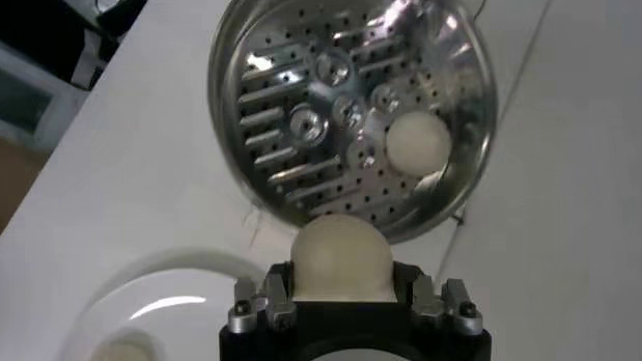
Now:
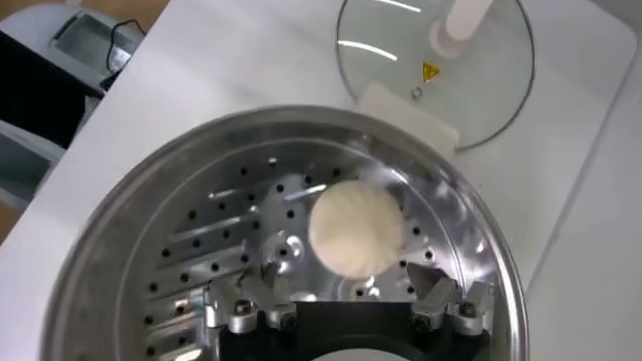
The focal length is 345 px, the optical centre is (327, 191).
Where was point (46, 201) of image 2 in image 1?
[115, 71]
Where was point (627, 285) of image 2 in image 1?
[559, 143]
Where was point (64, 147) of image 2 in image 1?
[65, 80]
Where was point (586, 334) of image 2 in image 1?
[532, 178]
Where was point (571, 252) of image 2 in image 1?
[521, 119]
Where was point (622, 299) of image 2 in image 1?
[556, 153]
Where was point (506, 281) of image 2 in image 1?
[484, 65]
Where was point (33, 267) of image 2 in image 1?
[109, 123]
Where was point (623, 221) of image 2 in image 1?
[556, 97]
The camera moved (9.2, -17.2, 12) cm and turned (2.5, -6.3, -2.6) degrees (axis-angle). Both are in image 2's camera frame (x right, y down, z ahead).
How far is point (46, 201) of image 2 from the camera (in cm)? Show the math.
Match in image 1: (115, 71)
Lens distortion: small
Without the rotation = (115, 71) rotated by (-2.5, 6.3, 2.6) degrees = (171, 86)
Parallax in x = 171 - 46 = 125 px
Pixels from centre = 171 - 327 = -156 px
Depth = (focal length × move right - pixels from centre × move ahead) / parallax = (345 × 9.2 - (-156) × 12) / 125 = (3174 - (-1872)) / 125 = 5046 / 125 = 40.4 cm
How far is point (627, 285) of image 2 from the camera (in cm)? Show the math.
Match in image 1: (559, 143)
Lens distortion: small
Without the rotation = (559, 143) rotated by (-2.5, 6.3, 2.6) degrees = (619, 167)
Parallax in y = 167 - 285 = -118 px
Pixels from centre = 167 - 191 = -24 px
Depth = (focal length × move down - pixels from centre × move ahead) / parallax = (345 × (-17.2) - (-24) × 12) / (-118) = (-5934 - (-288)) / (-118) = -5646 / (-118) = 47.8 cm
